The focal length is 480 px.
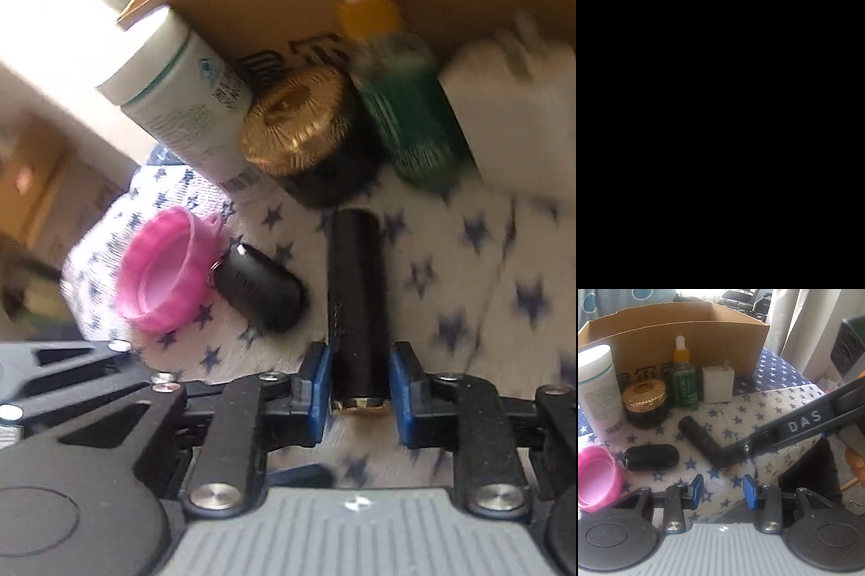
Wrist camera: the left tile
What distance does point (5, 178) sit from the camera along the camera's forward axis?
3.397ft

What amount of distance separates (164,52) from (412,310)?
0.17m

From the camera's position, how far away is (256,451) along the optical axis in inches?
2.90

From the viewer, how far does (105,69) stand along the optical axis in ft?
0.72

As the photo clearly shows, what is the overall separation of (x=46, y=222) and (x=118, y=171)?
9.60 inches

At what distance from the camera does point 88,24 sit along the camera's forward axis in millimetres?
1025

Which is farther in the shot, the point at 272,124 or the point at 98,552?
the point at 272,124

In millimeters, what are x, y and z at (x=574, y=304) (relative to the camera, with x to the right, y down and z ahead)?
(106, 8, 157)

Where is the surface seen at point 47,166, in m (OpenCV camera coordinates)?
(-0.635, -0.298, 1.119)

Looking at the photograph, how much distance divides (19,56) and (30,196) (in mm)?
348

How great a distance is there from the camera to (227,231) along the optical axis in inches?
12.09

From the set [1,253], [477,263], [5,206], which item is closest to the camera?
[477,263]

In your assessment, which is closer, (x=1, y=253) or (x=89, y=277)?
(x=89, y=277)

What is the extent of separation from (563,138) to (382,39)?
2.99 inches

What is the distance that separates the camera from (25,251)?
3.686ft

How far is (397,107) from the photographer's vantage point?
0.572 feet

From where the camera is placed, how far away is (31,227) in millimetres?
1088

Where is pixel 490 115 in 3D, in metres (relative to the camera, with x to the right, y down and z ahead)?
(0.069, -0.059, 0.149)

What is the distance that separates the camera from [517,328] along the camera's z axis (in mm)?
169

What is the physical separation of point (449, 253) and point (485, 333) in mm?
41

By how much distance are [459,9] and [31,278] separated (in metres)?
1.41

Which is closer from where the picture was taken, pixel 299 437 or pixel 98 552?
pixel 98 552

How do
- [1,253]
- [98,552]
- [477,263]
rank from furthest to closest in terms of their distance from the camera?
[1,253]
[477,263]
[98,552]
